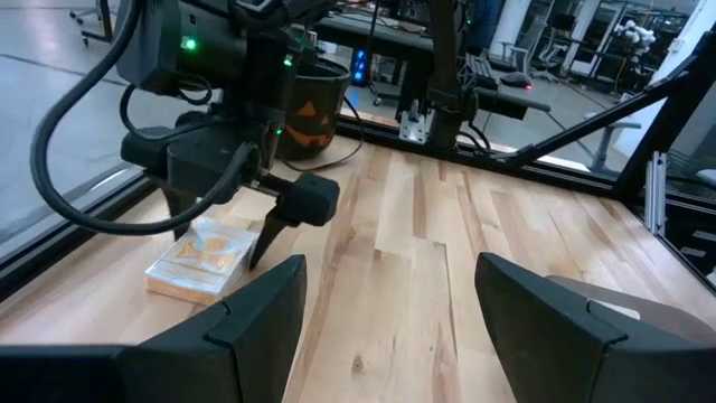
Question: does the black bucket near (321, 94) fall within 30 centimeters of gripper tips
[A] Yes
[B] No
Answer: B

